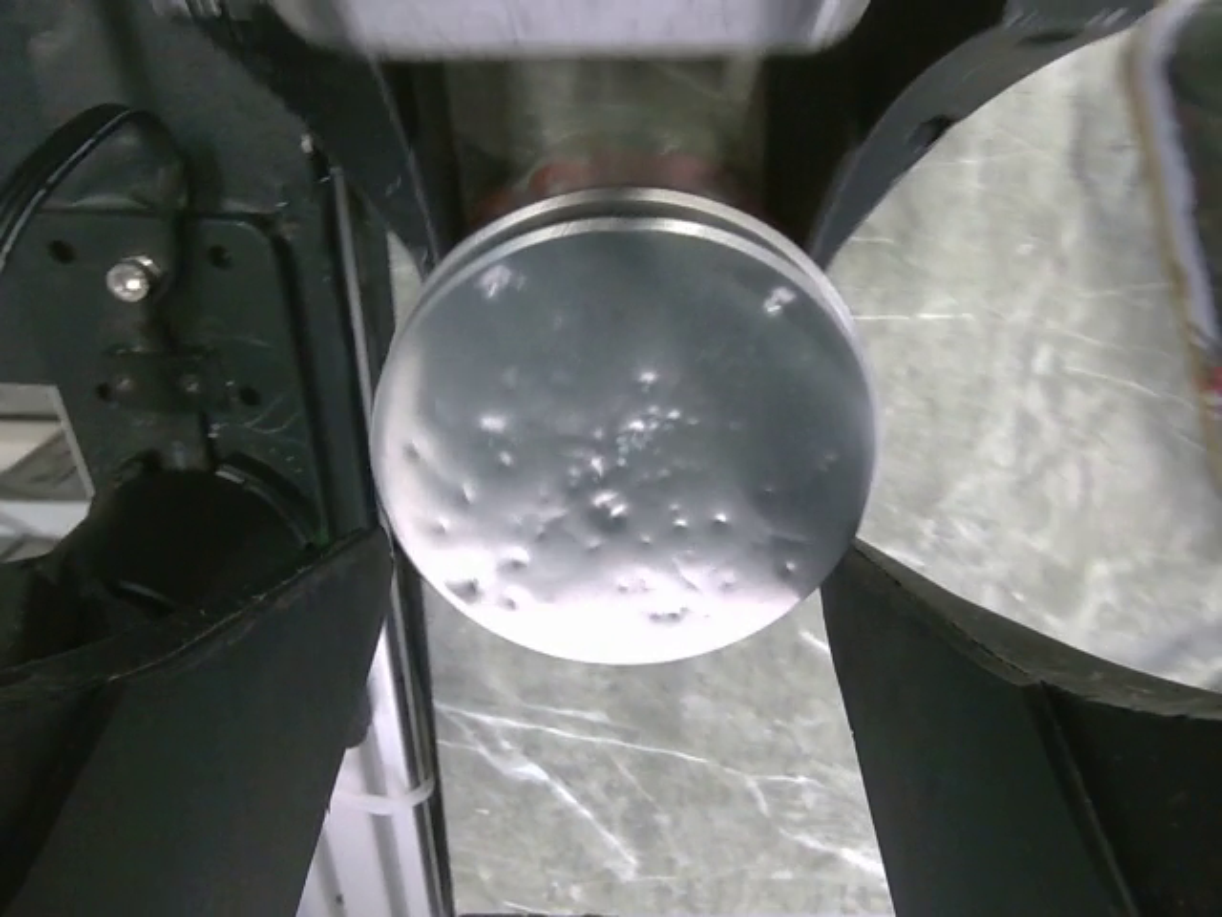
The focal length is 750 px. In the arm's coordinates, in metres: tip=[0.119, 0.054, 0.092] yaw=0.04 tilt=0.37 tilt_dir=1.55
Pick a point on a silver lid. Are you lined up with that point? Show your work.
Silver lid: pixel (625, 409)
Going straight down, the gripper lands at: (599, 547)
Gap right in the picture ≈ 0.005 m
Gap up in the picture ≈ 0.038 m
Picture right, in the arm's axes = (cos(yaw), sin(yaw)) = (cos(0.04), sin(0.04)) = (0.999, 0.040)
Picture up, in the arm's axes = (-sin(yaw), cos(yaw)) = (-0.040, 0.999)
Move = gap right * picture right + gap up * picture up = 0.005 * (0.999, 0.040) + 0.038 * (-0.040, 0.999) = (0.003, 0.038) m
New position = tip + move = (0.119, 0.054) + (0.003, 0.038) = (0.122, 0.092) m
Distance to move = sqrt(0.003^2 + 0.038^2) = 0.038 m
Lined up (within 0.02 m)? 0.038 >= 0.02, so no
